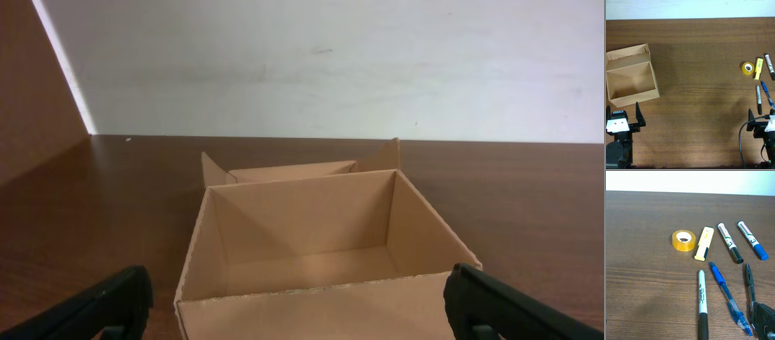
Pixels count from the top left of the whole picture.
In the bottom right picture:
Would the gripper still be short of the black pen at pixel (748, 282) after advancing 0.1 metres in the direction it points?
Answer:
Yes
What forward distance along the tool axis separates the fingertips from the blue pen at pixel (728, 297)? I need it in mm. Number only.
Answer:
129
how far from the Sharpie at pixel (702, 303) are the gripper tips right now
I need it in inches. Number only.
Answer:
6.0
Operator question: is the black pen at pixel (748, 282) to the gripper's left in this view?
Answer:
No
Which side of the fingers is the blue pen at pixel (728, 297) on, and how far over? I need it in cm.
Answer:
right by 8.0
